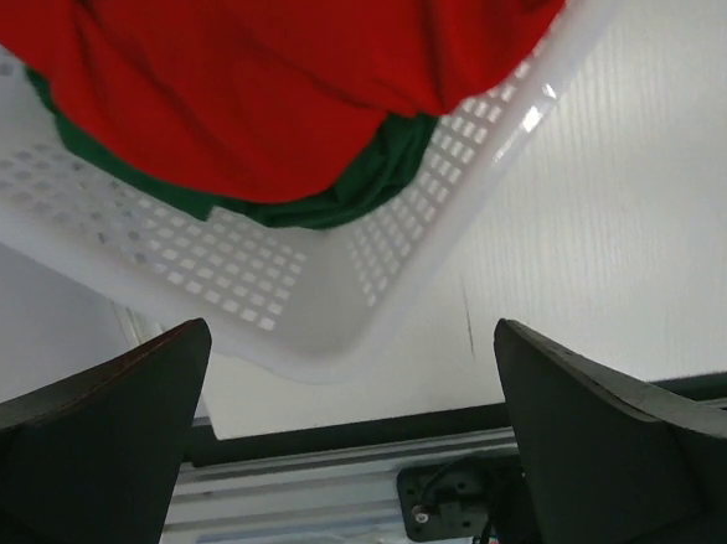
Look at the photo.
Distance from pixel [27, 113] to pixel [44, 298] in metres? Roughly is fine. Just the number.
0.13
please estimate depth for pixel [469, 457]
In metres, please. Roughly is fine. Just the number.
0.39
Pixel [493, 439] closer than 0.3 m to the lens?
no
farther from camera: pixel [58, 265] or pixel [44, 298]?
pixel [44, 298]
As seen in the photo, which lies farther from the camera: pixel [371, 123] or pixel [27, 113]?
pixel [27, 113]
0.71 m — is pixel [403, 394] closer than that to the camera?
yes
